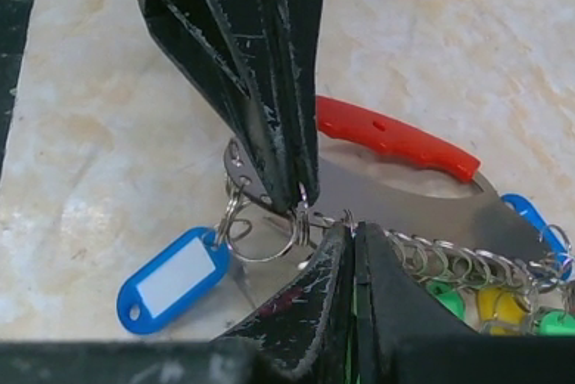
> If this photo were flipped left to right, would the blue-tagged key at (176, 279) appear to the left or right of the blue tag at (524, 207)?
right
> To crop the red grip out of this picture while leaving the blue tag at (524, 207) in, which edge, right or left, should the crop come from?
left
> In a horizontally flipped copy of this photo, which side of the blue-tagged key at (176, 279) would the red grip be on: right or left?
left
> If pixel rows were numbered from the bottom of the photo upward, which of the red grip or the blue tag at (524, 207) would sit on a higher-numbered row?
the red grip
